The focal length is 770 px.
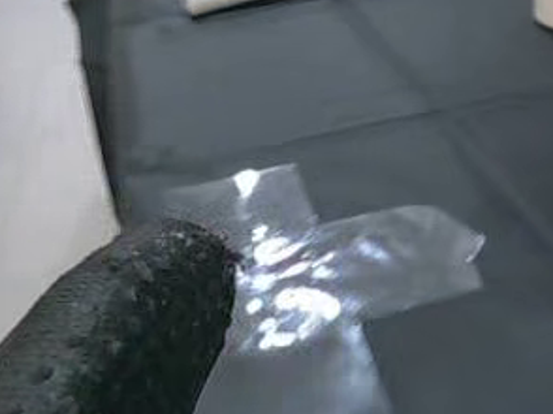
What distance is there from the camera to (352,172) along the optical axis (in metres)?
0.333

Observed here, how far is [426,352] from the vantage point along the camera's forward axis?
9.37 inches

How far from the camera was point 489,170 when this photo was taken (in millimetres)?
319

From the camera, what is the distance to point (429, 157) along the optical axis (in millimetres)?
335

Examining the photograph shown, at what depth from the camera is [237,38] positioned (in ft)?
1.568

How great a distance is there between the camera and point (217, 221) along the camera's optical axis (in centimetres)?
31.7

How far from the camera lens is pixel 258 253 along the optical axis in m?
0.294

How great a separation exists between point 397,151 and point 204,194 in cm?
8.7

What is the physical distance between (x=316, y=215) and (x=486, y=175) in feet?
0.243

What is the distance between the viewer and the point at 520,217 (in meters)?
0.288

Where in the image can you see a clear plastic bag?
[309, 271]

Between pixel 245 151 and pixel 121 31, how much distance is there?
19.5cm

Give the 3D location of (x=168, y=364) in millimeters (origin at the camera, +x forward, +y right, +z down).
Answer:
(85, -11, 16)

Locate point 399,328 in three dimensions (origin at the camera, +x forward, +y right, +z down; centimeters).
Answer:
(24.9, 4.0, 4.0)

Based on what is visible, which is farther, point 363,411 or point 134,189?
point 134,189

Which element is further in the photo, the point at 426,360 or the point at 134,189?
the point at 134,189

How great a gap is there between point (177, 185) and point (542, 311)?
0.169 metres

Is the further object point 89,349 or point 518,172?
point 518,172
